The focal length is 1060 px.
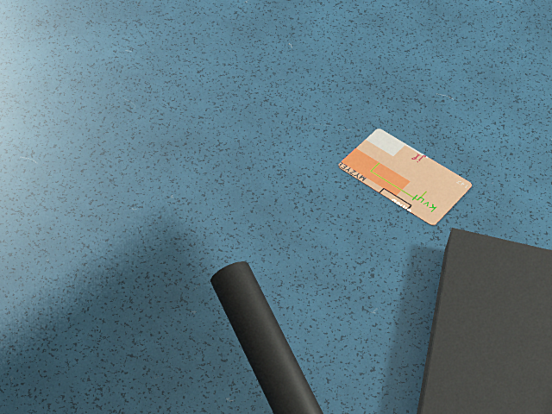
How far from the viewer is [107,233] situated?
729 mm

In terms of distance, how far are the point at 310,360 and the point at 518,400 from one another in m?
0.130

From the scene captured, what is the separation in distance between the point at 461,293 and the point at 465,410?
0.282 ft

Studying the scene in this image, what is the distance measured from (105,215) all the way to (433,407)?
265mm

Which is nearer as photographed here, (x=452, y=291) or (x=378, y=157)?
(x=452, y=291)

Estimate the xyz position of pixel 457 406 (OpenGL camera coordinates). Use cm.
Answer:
(10.8, -11.9, -63.2)

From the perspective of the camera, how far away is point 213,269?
28.19 inches

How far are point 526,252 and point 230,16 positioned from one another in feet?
1.084

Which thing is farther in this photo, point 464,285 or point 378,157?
point 378,157

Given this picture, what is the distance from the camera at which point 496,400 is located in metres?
0.636

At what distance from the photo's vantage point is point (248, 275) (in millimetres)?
538

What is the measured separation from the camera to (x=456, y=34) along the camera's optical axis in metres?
0.894

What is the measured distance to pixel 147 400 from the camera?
64.8 cm

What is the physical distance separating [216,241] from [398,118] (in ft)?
0.618

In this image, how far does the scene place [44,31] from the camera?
85.9 centimetres

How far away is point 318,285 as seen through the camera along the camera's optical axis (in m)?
0.714

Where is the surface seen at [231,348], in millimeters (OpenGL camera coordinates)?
(-28, -91, -676)

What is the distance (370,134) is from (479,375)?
0.234 meters

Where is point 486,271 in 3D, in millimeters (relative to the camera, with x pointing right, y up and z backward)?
(139, -42, -699)

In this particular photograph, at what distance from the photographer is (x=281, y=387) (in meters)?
0.509
